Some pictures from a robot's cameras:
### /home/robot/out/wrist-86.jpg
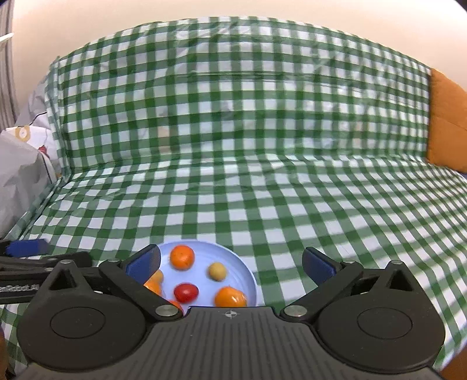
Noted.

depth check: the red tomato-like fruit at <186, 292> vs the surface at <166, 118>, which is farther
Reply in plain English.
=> The surface at <166, 118> is the farther one.
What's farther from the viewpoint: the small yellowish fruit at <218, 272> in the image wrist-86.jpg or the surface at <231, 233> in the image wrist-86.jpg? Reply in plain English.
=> The surface at <231, 233> in the image wrist-86.jpg.
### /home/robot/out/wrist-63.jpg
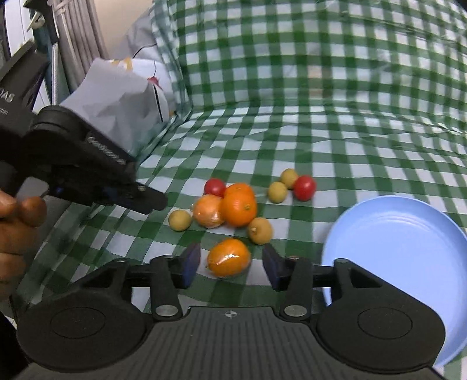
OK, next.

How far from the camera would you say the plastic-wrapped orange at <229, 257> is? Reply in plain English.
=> Roughly 7.7in.
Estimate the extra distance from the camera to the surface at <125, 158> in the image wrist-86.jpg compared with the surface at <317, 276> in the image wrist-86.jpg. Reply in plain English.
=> By about 19.4in.
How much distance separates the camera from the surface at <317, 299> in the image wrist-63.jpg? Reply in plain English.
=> The camera is 6.4in from the surface at <317, 299> in the image wrist-63.jpg.
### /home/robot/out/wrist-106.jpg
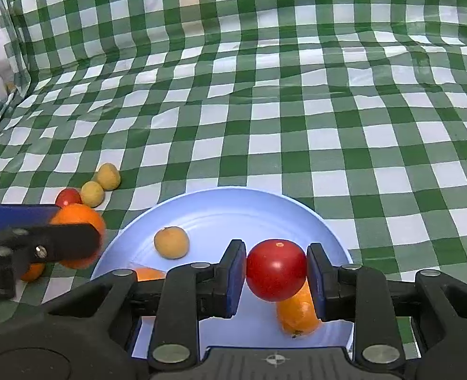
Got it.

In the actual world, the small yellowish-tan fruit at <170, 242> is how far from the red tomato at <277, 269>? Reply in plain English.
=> About 6.5in.
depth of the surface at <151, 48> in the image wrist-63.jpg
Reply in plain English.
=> Approximately 18.7in.
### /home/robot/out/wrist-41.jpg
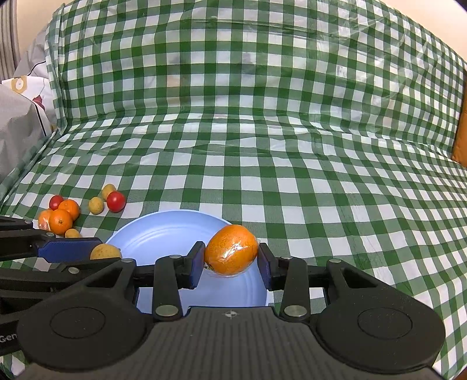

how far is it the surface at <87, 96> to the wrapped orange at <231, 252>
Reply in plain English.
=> Somewhere around 23.8in.
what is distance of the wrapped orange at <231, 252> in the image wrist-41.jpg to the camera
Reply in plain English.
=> Estimated at 5.2in.
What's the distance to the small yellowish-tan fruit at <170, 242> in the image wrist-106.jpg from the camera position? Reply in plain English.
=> Somewhere near 10.9in.
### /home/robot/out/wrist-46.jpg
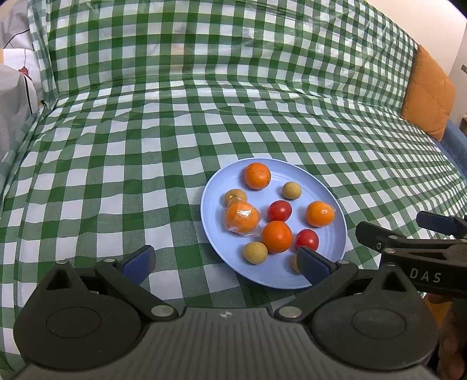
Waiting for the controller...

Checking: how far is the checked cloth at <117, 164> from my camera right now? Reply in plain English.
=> I'd estimate 11.9in.
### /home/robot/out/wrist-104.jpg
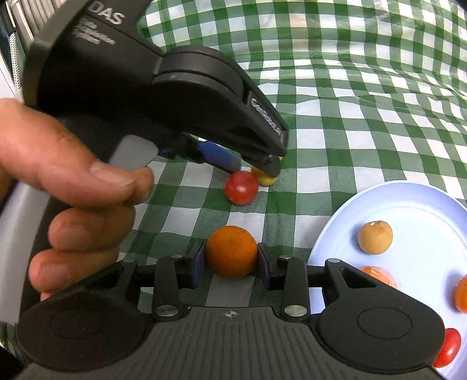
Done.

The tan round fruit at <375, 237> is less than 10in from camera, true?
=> yes
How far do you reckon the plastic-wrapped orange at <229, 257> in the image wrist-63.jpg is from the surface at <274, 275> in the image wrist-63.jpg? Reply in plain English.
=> Around 4.1in, point to point.
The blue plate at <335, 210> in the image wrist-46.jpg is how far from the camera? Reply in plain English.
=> Roughly 11.3in from the viewpoint.
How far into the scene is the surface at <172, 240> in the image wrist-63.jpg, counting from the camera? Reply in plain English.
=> The camera is 9.8in from the surface at <172, 240> in the image wrist-63.jpg.
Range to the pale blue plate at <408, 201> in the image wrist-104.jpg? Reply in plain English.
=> Roughly 5.8in.
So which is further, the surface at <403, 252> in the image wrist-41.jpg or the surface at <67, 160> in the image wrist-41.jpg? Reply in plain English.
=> The surface at <67, 160> in the image wrist-41.jpg, it's more distant.
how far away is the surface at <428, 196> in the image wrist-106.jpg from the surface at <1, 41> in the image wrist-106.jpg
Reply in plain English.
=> Close to 27.5in.
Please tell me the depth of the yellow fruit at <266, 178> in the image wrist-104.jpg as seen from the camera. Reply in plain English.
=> Its depth is about 7.8in.
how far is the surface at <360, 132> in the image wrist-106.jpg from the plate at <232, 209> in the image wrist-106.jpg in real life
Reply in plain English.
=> Approximately 6.4in.
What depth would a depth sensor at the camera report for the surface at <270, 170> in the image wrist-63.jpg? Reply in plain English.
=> 12.8in or so.
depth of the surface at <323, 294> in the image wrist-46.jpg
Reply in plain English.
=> I'd say 2.6in.
